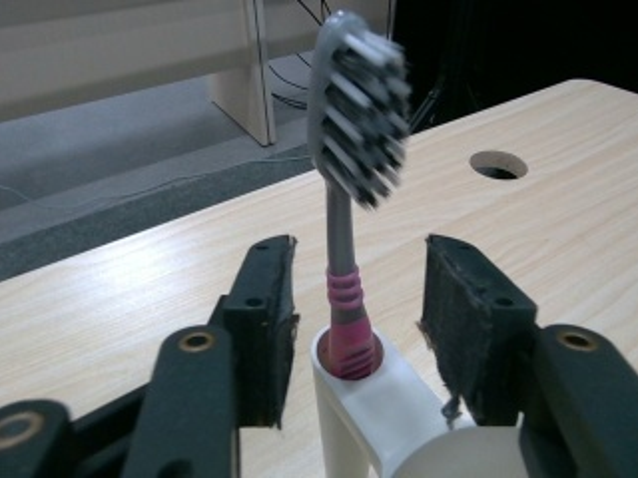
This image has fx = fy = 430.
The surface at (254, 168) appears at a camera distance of 1.61 m.
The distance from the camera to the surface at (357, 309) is 0.10 m.
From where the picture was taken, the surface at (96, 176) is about 1.60 m away.
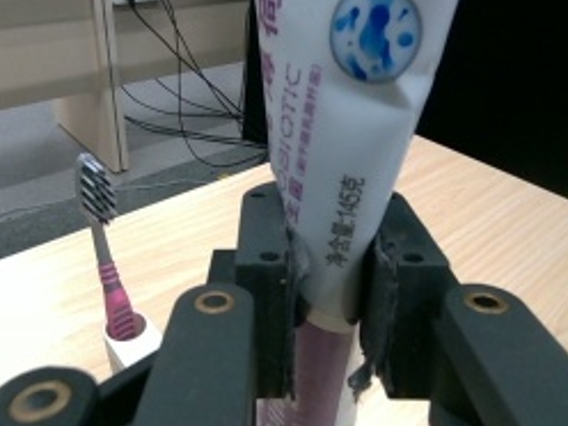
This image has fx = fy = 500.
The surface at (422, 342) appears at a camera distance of 0.08 m.
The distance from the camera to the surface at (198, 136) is 2.02 m.
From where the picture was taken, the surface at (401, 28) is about 0.06 m away.
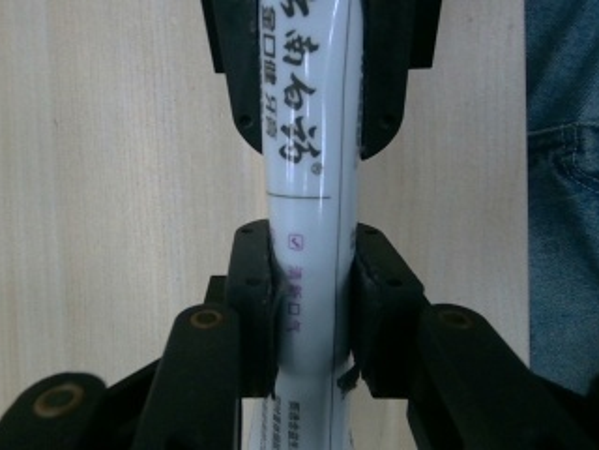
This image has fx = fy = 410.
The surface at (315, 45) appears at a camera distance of 0.06 m.
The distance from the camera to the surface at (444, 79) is 0.16 m.
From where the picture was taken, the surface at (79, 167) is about 0.16 m away.
